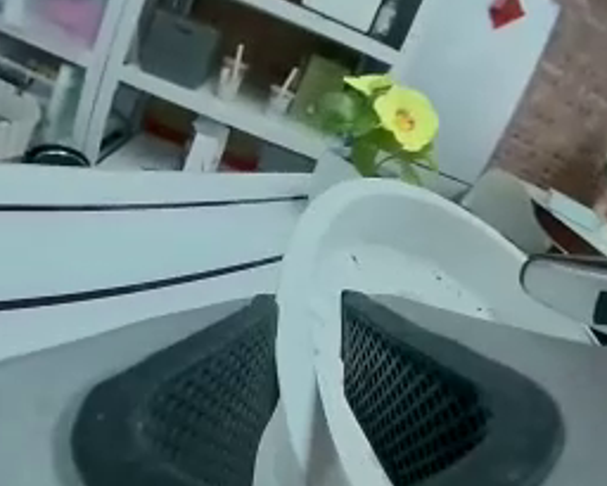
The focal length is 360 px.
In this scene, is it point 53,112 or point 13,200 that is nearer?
point 13,200

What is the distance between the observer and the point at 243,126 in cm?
118.2

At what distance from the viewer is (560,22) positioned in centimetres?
154.1

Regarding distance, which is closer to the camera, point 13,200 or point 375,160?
point 13,200

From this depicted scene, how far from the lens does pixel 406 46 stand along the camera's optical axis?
1038 millimetres

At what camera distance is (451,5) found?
3.278 ft

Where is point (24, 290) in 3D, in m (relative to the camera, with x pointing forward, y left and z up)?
(0.158, 0.135, -0.032)

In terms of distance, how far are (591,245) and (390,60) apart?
1.049 meters

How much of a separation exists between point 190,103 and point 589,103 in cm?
239.6

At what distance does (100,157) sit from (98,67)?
18.82 inches

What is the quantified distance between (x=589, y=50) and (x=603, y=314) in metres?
2.468

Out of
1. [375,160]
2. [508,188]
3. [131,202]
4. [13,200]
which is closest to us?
[13,200]

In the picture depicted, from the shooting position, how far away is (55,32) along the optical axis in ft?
3.061

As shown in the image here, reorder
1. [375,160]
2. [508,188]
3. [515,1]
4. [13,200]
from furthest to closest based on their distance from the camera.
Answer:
[508,188] > [515,1] > [375,160] > [13,200]

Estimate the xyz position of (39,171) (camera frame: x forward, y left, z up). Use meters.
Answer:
(0.226, 0.194, 0.040)

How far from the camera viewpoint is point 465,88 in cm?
117.2

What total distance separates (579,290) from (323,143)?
46.12 inches

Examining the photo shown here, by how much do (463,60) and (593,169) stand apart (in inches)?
70.15

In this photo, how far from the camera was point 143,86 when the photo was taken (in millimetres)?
1096

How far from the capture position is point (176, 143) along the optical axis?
5.725 ft

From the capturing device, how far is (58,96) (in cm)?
107.5

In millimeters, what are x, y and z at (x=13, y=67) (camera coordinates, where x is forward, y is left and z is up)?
(960, 1058, 544)
